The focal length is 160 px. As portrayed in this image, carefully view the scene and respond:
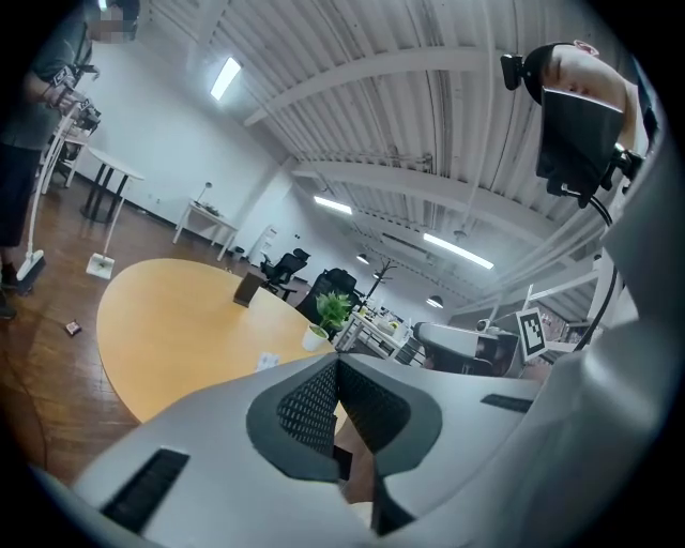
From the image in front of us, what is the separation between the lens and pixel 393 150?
200.9 cm

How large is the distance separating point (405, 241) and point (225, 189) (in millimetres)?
4713

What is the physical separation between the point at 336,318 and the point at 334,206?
3329 mm

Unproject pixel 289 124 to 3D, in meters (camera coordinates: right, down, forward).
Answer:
(-0.974, -2.857, 2.480)

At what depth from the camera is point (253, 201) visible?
365.7 centimetres

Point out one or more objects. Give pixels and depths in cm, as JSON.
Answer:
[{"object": "card stand", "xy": [249, 289], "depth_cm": 72.1}]

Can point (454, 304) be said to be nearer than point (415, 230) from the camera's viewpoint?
No

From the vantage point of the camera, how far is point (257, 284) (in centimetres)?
72.7

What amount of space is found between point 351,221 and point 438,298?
3.643m

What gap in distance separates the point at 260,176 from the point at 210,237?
1920mm

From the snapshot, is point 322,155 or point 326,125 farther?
point 322,155

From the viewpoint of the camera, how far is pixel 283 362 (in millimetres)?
527

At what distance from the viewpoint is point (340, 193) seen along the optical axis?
4308mm

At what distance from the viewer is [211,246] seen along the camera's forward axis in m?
3.145

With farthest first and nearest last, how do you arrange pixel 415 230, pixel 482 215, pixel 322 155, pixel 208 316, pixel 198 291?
pixel 415 230
pixel 322 155
pixel 482 215
pixel 198 291
pixel 208 316

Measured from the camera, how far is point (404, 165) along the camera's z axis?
218.8 centimetres

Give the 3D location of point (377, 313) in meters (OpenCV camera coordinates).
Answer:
(0.611, 0.701, 2.499)

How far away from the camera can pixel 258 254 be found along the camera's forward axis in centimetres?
412.9
